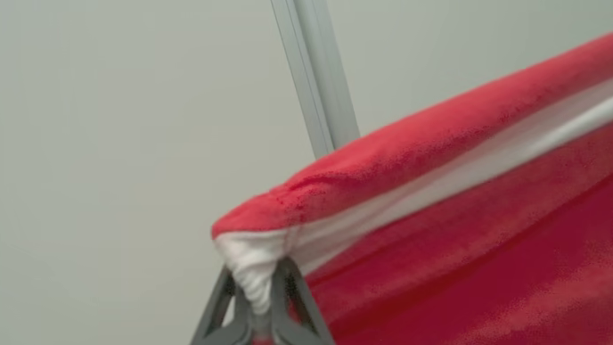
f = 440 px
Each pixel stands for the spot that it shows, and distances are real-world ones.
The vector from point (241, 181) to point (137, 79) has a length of 0.155 m.
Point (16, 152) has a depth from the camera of 0.398 m.
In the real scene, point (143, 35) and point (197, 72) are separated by 0.067 m, point to point.
